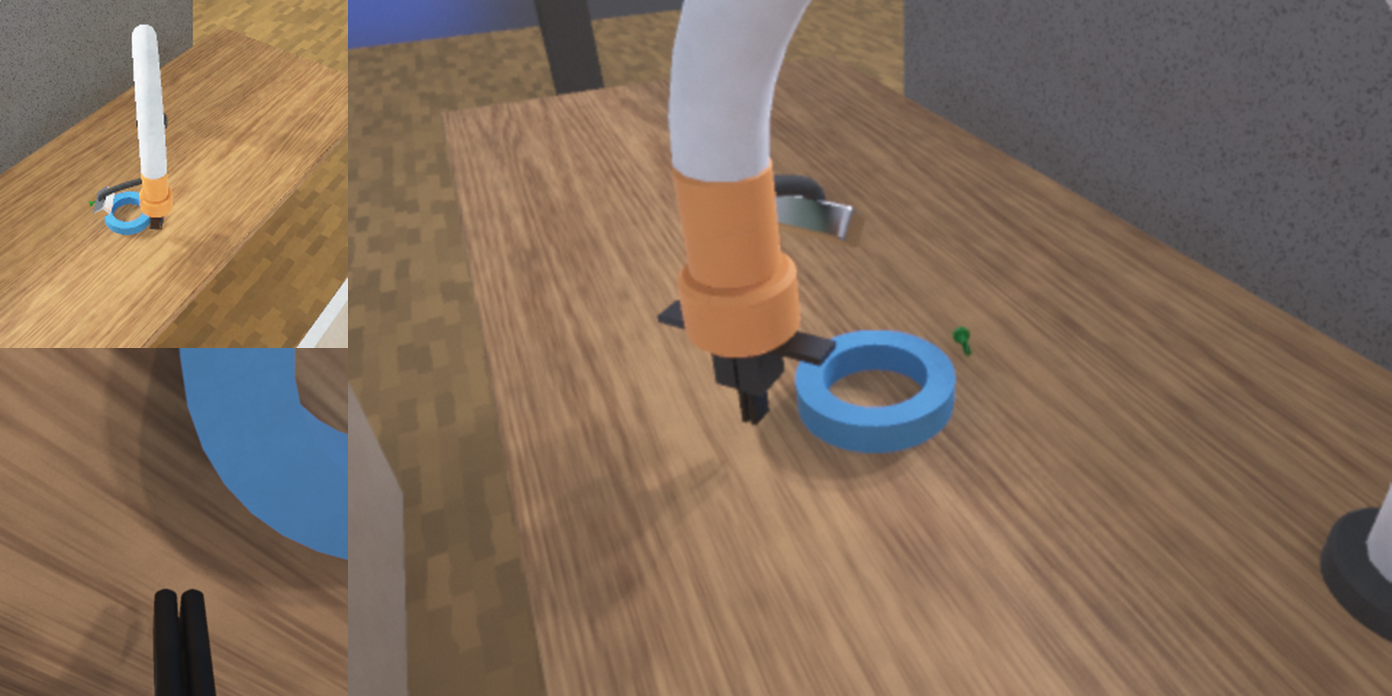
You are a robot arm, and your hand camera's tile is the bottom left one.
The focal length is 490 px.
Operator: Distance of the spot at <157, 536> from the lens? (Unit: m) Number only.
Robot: 0.144
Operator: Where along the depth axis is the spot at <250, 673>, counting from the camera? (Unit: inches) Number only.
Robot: 7.5
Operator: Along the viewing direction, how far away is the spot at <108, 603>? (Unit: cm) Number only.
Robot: 16.3
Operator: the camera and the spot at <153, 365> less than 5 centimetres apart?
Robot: no
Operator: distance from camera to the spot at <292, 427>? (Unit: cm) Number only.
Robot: 9.6
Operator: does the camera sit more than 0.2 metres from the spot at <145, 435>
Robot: no
